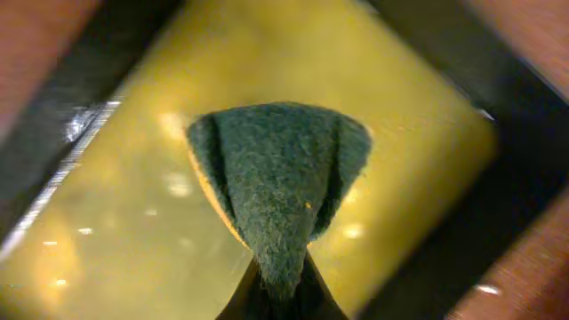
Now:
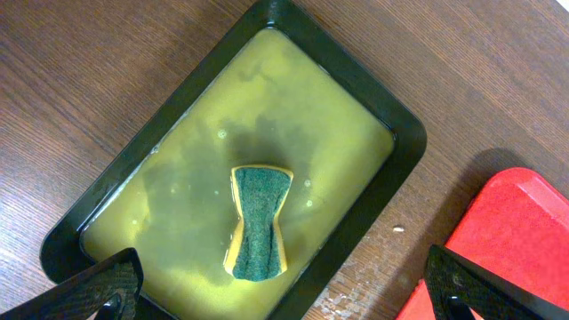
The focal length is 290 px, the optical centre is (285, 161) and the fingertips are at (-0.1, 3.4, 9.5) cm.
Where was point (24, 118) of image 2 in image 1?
out of view
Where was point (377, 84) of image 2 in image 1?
[471, 16]
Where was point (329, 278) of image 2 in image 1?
out of view
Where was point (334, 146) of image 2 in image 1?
[380, 158]
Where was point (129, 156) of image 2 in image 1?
out of view
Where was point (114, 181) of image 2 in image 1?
out of view
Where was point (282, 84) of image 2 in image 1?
[286, 39]
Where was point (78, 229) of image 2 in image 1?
out of view
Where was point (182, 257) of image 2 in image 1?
out of view
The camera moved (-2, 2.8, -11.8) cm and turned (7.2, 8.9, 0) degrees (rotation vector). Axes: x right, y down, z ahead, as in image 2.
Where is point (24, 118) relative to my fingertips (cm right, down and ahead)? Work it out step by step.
Same point in image 1: out of view, so can't triangulate
Depth: about 23.0 cm
Right of the camera: about -21.0 cm
Down from the camera: about -3.4 cm
Offset = (right, down, depth) - fingertips = (-21.0, -3.4, 23.0) - (-0.1, 3.4, 9.5) = (-20.9, -6.8, 13.5) cm
Between the fingers? no
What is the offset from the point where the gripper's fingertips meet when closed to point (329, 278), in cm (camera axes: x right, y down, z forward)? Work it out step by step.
Same point in image 1: out of view, so can't triangulate
Depth: about 23.2 cm
Right of the camera = (x - centre x) * depth / focal length = (329 - 285) * 23.2 / 290 = 3.5 cm
Down from the camera = (y - centre y) * depth / focal length = (278 - 161) * 23.2 / 290 = 9.4 cm
Offset = (right, down, depth) - fingertips = (3.5, 9.4, 23.2) - (-0.1, 3.4, 9.5) = (3.6, 6.0, 13.7) cm
Between the fingers? no
